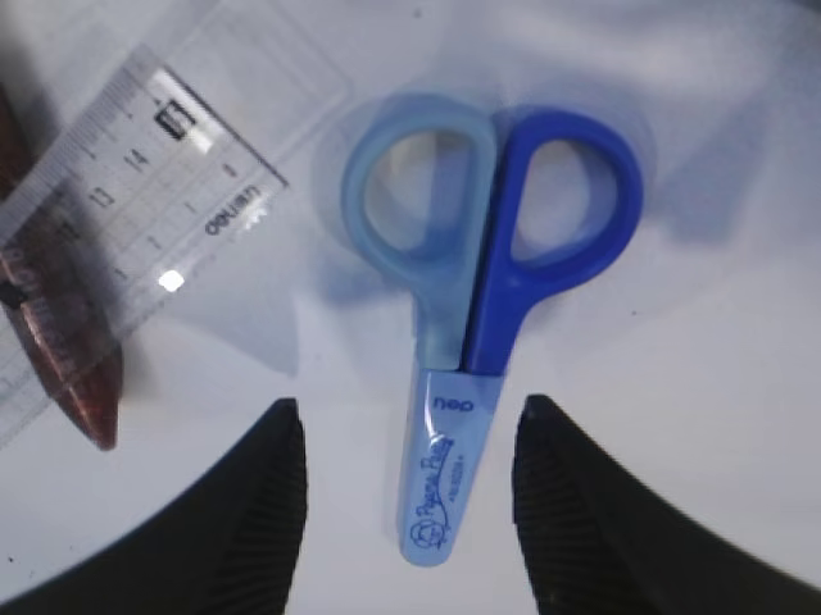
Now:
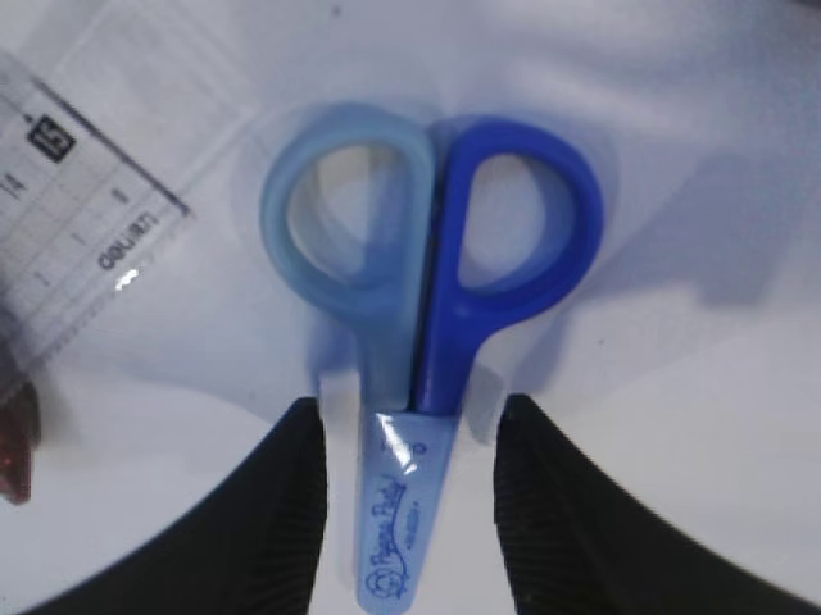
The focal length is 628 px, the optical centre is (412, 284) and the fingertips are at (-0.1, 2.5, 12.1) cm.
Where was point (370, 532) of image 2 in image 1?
[417, 484]
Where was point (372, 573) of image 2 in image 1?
[416, 523]
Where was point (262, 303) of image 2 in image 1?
[333, 273]
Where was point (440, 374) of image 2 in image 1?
[489, 338]
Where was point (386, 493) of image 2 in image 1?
[435, 448]
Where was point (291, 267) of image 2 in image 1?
[365, 239]
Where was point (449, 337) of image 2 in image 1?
[499, 305]
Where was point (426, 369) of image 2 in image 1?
[477, 333]
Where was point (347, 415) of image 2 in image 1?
[400, 378]
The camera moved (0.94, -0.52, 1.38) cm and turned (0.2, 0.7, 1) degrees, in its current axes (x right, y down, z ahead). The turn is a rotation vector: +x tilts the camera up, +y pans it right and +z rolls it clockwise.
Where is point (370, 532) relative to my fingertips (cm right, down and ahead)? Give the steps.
In image 1: (417, 484)
Lens distortion: small
Corrected for the turn = (417, 484) rotated by (-0.2, -0.7, -1) degrees = (413, 486)
Disparity in y = 486 − 532 = -46 px
Pixels from centre = 486 − 284 = 202 px
Depth = (focal length × move down − pixels from centre × move ahead) ÷ disparity = (628 × (-0.52) − 202 × 1.38) ÷ (-46) = (-326.56 − 278.76) ÷ (-46) = -605.32 ÷ (-46) = 13.2 cm
Right of the camera = (x − centre x) × depth ÷ focal length = (370 − 412) × 13.2 ÷ 628 = -0.9 cm
Down from the camera = (y − centre y) × depth ÷ focal length = (532 − 284) × 13.2 ÷ 628 = 5.2 cm
From the fingertips = (right, down, depth) − fingertips = (-0.9, 5.2, 13.2) − (-0.1, 2.5, 12.1) = (-0.8, 2.7, 1.1) cm
Between the fingers? no
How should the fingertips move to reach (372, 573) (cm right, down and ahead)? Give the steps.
In image 1: (416, 523)
Lens distortion: small
Corrected for the turn = (416, 523) rotated by (-0.2, -0.7, -1) degrees = (413, 525)
Disparity in y = 525 − 573 = -48 px
Pixels from centre = 525 − 284 = 241 px
Depth = (focal length × move down − pixels from centre × move ahead) ÷ disparity = (628 × (-0.52) − 241 × 1.38) ÷ (-48) = (-326.56 − 332.58) ÷ (-48) = -659.14 ÷ (-48) = 13.7 cm
Right of the camera = (x − centre x) × depth ÷ focal length = (372 − 412) × 13.7 ÷ 628 = -0.9 cm
Down from the camera = (y − centre y) × depth ÷ focal length = (573 − 284) × 13.7 ÷ 628 = 6.3 cm
From the fingertips = (right, down, depth) − fingertips = (-0.9, 6.3, 13.7) − (-0.1, 2.5, 12.1) = (-0.8, 3.8, 1.6) cm
Between the fingers? no
